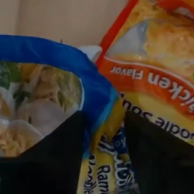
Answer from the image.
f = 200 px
1. does the gripper need to shift left to line up with the blue-and-yellow packet at [36, 92]
Yes
2. Camera distance of the blue-and-yellow packet at [36, 92] in millimeters? No need to be exact.
101 mm
3. In the wrist camera image, does the gripper need to move up or down to point straight at the blue-and-yellow packet at [36, 92]?
Up
